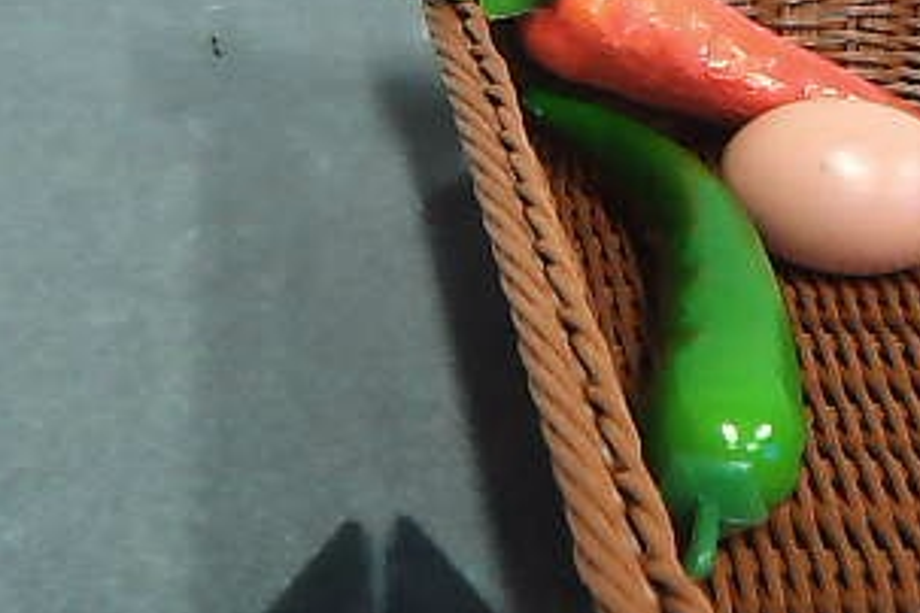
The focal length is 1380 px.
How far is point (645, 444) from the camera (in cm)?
26.7
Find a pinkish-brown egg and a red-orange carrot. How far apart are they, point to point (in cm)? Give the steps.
Pinkish-brown egg: at (854, 186), depth ≈ 33.0 cm
Red-orange carrot: at (633, 25), depth ≈ 35.6 cm
Gap across the image ≈ 6.4 cm
Depth gap = 35.6 − 33.0 = 2.6 cm
Total distance = √(gap across the image² + depth gap²) = √(6.4² + 2.6²) = 6.9 cm
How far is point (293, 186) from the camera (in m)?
0.398
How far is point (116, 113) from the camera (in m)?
0.426
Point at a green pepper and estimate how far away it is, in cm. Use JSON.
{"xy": [727, 423], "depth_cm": 25.8}
